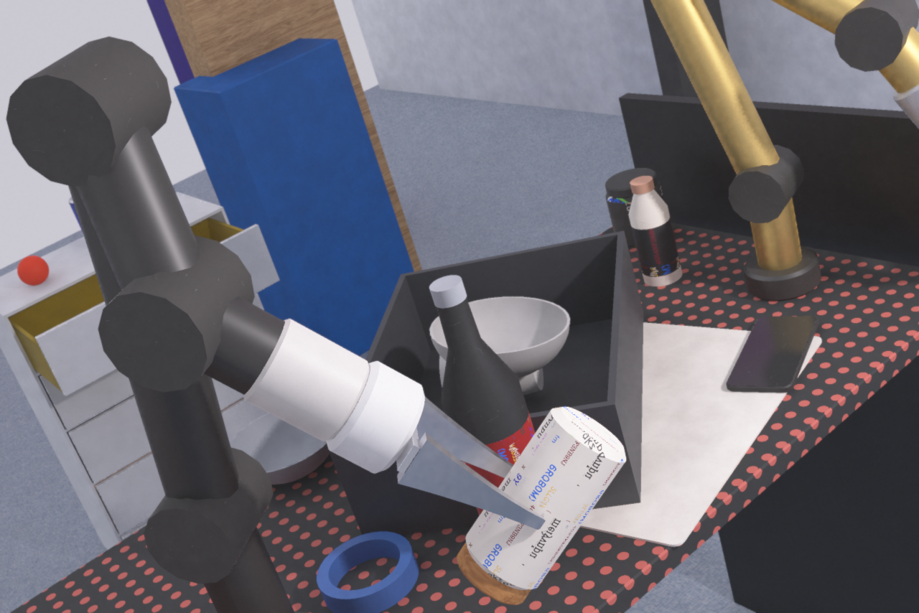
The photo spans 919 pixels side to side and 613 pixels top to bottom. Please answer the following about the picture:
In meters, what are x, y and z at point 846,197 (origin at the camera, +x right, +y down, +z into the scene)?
(0.506, -0.143, 1.528)

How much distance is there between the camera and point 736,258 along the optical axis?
5.217ft

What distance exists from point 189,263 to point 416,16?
5064 mm

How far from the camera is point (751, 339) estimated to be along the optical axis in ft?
4.517

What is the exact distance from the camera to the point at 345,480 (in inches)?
47.97

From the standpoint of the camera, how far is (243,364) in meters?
0.837

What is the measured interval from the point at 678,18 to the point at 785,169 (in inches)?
8.81

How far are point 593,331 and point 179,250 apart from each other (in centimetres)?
77.9

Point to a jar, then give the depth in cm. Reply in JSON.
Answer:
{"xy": [551, 491], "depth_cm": 89.0}

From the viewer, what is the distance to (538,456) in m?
0.898

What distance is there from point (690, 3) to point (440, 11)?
4313mm

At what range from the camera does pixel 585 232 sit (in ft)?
12.774

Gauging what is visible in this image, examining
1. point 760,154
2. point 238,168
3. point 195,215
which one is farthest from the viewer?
point 238,168

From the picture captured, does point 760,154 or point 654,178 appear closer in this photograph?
point 760,154

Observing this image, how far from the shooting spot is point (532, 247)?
12.833 feet

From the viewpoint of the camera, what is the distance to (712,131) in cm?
165.6

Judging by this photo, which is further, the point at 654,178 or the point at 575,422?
the point at 654,178

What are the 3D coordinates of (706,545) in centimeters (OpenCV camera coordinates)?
(50.0, 48.4, 236.8)
